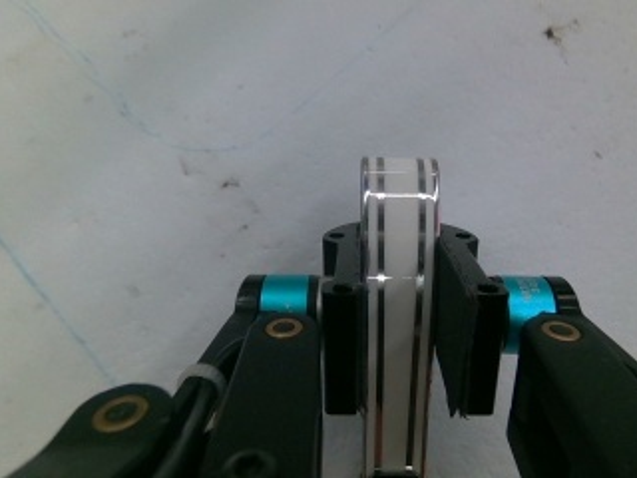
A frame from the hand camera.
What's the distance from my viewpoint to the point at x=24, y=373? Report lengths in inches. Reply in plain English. The distance between the lens and the point at x=24, y=373 is 5.1 in.
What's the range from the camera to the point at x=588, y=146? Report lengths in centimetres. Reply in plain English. In this image, the depth of the point at x=588, y=146 is roughly 12.6 cm.
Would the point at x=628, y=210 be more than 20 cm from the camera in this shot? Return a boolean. False
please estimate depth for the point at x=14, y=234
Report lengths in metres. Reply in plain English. The distance between the lens and the point at x=14, y=234 is 0.139 m.
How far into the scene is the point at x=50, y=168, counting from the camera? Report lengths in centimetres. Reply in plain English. Measured from the camera, the point at x=50, y=168 is 14.3 cm away.
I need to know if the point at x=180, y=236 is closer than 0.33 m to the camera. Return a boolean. True
